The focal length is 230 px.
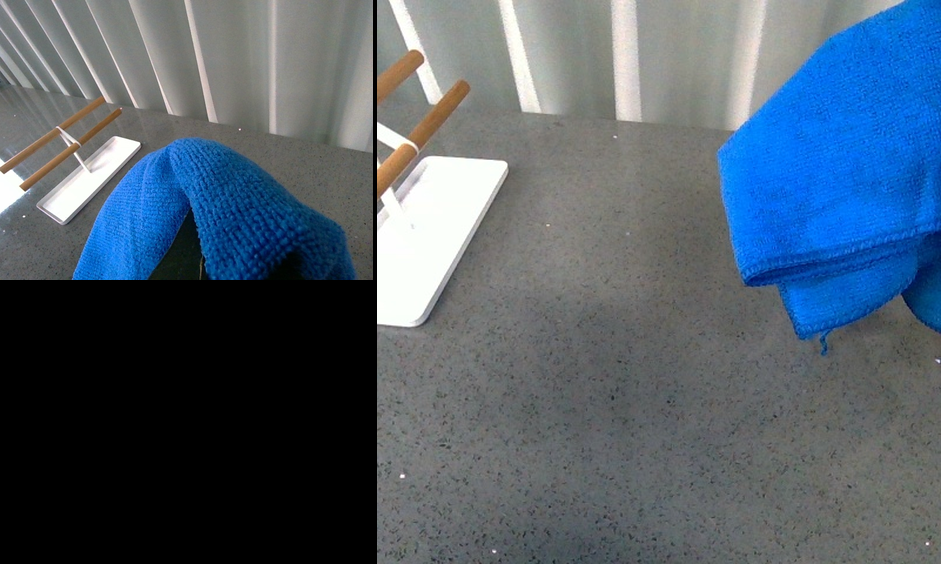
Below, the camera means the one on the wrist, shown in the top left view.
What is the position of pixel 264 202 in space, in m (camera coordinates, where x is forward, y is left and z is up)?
(0.066, -0.022, -0.018)

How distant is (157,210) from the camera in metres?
0.096

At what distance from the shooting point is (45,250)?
1.358 feet

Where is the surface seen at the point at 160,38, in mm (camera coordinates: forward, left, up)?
(543, 59, 237)

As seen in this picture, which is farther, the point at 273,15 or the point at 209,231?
the point at 273,15

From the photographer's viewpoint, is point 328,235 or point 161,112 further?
point 161,112

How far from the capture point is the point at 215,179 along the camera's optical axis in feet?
0.245

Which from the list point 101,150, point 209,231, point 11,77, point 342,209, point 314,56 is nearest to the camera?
point 209,231

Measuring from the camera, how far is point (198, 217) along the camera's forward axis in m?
0.070

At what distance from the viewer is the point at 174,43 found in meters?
0.553

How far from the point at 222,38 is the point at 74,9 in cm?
43.3

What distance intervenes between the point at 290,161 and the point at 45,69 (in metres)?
1.016

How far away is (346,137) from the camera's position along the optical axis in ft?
1.455

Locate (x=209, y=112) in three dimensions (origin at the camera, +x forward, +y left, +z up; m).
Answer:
(0.600, -0.059, 0.072)

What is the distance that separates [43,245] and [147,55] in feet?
1.577

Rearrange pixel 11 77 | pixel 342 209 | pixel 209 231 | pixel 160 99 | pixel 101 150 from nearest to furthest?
pixel 209 231 → pixel 342 209 → pixel 101 150 → pixel 160 99 → pixel 11 77

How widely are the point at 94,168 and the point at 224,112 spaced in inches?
13.74

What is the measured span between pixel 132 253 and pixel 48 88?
1221 mm

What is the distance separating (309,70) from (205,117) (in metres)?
0.295

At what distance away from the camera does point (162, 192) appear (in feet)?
0.317

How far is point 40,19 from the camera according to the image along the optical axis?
0.746 m

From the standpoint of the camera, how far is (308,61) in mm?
410

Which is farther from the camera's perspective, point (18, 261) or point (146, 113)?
point (146, 113)
